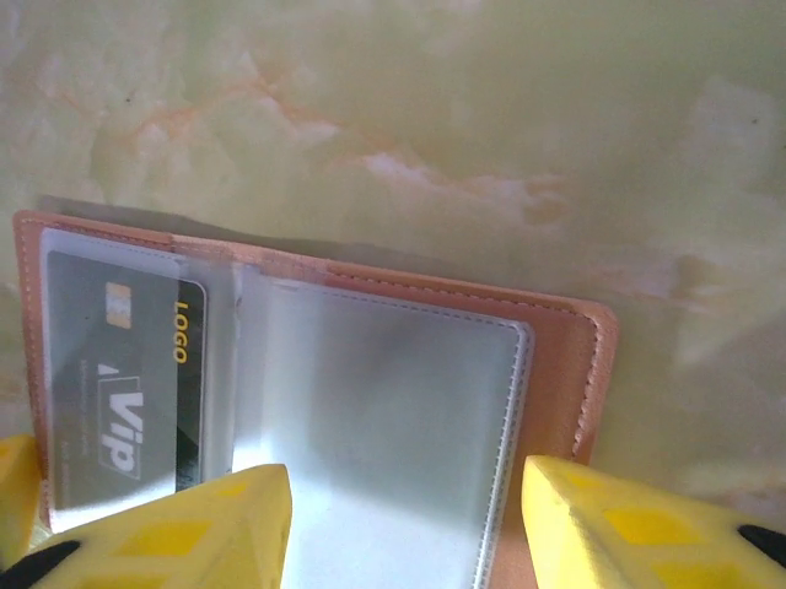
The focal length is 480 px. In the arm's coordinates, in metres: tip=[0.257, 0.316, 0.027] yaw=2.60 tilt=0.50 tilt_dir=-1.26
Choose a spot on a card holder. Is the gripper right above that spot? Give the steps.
Card holder: at (402, 393)
Spot straight below the gripper: (426, 456)
Gap right in the image ≈ -0.006 m
Gap up in the image ≈ 0.013 m
Image right, in the arm's axes = (cos(yaw), sin(yaw)) = (cos(2.60), sin(2.60)) = (-0.857, 0.516)
Image up, in the arm's axes = (-sin(yaw), cos(yaw)) = (-0.516, -0.857)
Move = gap right · image right + gap up · image up = -0.006 · (-0.857, 0.516) + 0.013 · (-0.516, -0.857) = (-0.002, -0.014) m
Goal = tip + move = (0.257, 0.316) + (-0.002, -0.014) = (0.255, 0.302) m
Distance to move = √((-0.002)² + (-0.014)²) = 0.014 m
Lined up (within 0.02 m)? 0.014 < 0.02, so yes
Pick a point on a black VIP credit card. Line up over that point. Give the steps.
Black VIP credit card: at (127, 328)
Spot straight below the gripper: (426, 456)
Gap right in the image ≈ -0.079 m
Gap up in the image ≈ 0.026 m
Image right, in the arm's axes = (cos(yaw), sin(yaw)) = (cos(2.60), sin(2.60)) = (-0.857, 0.516)
Image up, in the arm's axes = (-sin(yaw), cos(yaw)) = (-0.516, -0.857)
Move = gap right · image right + gap up · image up = -0.079 · (-0.857, 0.516) + 0.026 · (-0.516, -0.857) = (0.054, -0.063) m
Goal = tip + move = (0.257, 0.316) + (0.054, -0.063) = (0.311, 0.253) m
Distance to move = √(0.054² + (-0.063)²) = 0.083 m
Lined up before the move (within 0.02 m)? 0.083 ≥ 0.02, so no
